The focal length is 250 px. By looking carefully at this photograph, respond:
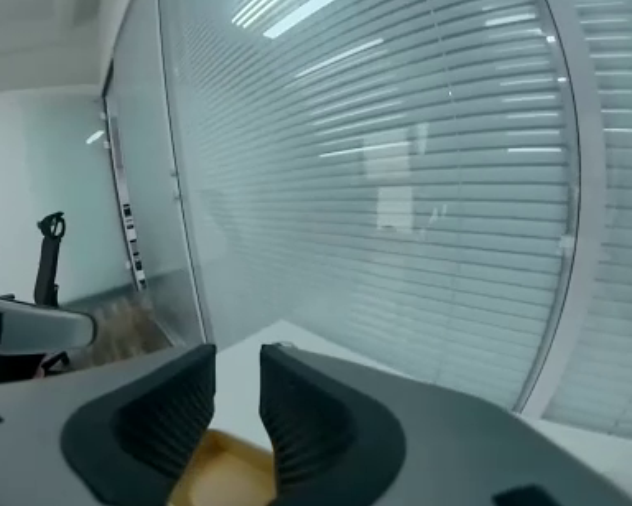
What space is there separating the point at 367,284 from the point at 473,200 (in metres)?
0.230

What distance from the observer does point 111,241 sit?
2021mm

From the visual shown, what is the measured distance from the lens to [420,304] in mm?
431

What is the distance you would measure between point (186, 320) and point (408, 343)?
3.737 ft

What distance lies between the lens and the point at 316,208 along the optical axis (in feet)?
1.665

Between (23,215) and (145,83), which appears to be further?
(23,215)

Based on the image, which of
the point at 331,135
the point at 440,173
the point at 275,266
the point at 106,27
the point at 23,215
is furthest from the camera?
the point at 23,215

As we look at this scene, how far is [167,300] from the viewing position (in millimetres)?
1375

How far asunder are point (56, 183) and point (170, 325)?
1885 mm

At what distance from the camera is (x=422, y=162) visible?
1.211 ft

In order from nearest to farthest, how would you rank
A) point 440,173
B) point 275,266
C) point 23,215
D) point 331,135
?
point 440,173 → point 331,135 → point 275,266 → point 23,215

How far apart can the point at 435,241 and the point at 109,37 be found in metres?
2.561

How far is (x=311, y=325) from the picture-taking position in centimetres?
59.8

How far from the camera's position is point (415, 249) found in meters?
0.415

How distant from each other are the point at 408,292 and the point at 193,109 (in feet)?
2.647

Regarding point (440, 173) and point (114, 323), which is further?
point (114, 323)

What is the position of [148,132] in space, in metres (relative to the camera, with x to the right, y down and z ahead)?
(-0.790, -0.591, 0.938)

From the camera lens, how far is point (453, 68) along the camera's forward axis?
29.3 cm

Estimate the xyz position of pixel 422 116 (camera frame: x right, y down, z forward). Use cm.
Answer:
(16.8, -19.7, 34.5)

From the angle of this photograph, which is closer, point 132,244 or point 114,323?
point 114,323

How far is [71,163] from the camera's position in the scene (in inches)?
62.04

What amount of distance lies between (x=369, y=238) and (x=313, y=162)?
182 mm

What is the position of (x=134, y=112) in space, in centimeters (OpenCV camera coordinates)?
(-99.7, -80.3, 102.3)
